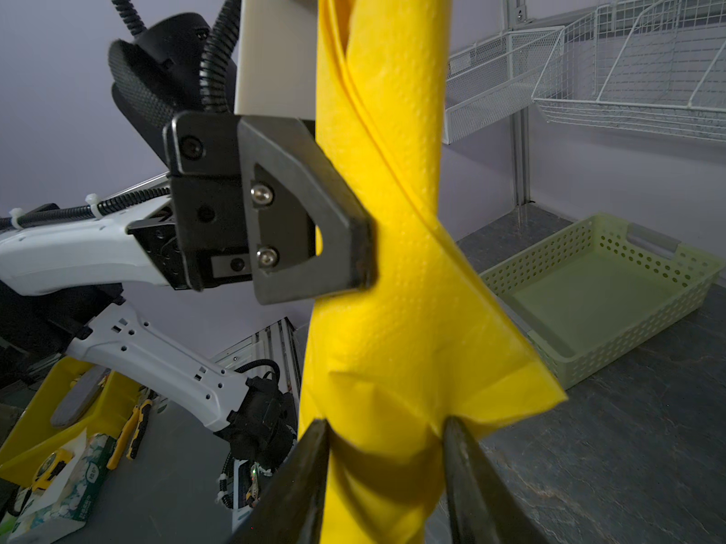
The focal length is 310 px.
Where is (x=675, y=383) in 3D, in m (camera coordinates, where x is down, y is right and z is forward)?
(0.143, 0.426, 0.388)

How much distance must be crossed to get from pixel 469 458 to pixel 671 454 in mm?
463

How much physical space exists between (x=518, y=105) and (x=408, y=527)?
66.2cm

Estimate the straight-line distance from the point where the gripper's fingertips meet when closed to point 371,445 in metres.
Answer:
0.01

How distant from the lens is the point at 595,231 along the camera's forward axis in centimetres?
57.4

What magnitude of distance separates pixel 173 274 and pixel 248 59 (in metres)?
0.18

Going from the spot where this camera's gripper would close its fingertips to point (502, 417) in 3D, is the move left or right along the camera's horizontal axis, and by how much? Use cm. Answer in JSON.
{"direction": "right", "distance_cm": 3.6}

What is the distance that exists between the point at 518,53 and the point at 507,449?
0.72 m

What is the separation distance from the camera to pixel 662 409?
375 mm

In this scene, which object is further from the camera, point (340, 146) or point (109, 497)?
point (109, 497)

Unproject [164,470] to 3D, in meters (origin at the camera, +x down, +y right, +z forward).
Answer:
(0.335, -0.356, 0.591)

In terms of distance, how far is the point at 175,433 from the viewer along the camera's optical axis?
0.64m

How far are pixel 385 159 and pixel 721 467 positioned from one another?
20.59 inches

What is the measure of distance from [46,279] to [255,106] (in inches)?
11.91

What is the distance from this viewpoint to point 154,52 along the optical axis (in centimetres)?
15.9

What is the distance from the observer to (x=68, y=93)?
499 millimetres

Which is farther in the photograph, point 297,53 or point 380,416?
point 297,53

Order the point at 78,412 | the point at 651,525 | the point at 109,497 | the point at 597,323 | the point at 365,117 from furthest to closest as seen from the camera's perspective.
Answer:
1. the point at 78,412
2. the point at 109,497
3. the point at 597,323
4. the point at 651,525
5. the point at 365,117

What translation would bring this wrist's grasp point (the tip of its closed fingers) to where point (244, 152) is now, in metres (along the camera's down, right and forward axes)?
(-0.085, -0.045, 0.009)

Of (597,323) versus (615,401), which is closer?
(615,401)

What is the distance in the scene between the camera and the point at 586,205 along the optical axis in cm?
66.5

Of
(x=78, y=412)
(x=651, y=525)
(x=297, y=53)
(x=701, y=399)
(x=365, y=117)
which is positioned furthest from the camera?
(x=78, y=412)

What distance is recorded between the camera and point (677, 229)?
19.93 inches

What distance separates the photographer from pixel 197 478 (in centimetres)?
55.5

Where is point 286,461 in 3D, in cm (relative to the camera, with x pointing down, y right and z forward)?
(4.2, -1.8, 7.6)

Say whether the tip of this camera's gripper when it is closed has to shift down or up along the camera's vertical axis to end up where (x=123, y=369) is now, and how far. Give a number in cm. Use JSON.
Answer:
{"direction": "down", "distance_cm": 5.9}

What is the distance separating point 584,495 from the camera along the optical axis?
1.141 ft
